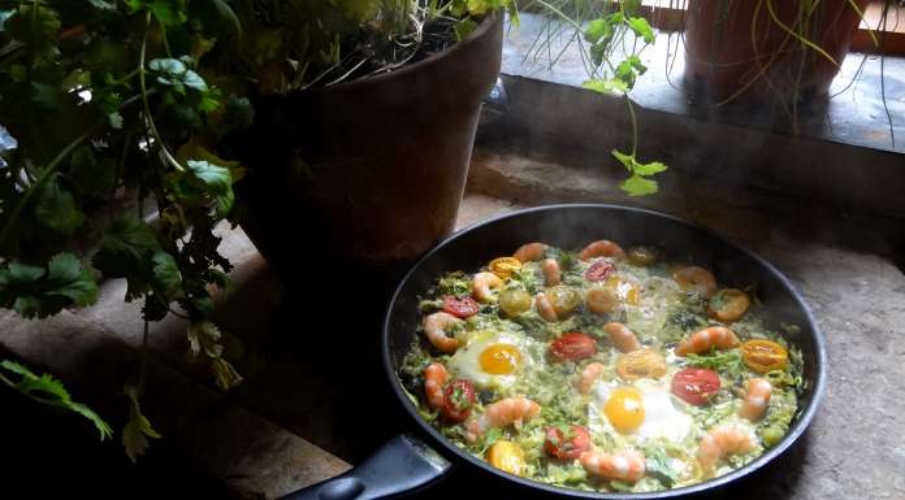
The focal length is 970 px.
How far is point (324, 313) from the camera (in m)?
0.793
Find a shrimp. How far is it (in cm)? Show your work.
Position in the image: (502, 416)
Opposite edges: (466, 430), (536, 403)
Apparent span = √((536 − 466)² + (430 − 403)²) = 75 px
Real span ≈ 5.2 cm
Distance = focal length × real span / apparent span = 970 × 5.2 / 75 = 67.3 cm
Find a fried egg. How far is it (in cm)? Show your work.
Position in the image: (637, 411)
Opposite edges: (590, 401), (692, 422)
Apparent span = √((692 − 590)² + (422 − 401)²) = 104 px
Real span ≈ 7.1 cm
Distance = focal length × real span / apparent span = 970 × 7.1 / 104 = 66.2 cm
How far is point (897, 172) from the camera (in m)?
0.790
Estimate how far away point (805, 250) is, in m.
0.808
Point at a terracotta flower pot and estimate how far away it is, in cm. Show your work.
Position in the image: (368, 160)
Opposite edges: (251, 238), (501, 56)
Apparent span = √((501 − 251)² + (238 − 56)²) = 309 px
Real span ≈ 21.6 cm
Distance = focal length × real span / apparent span = 970 × 21.6 / 309 = 67.8 cm
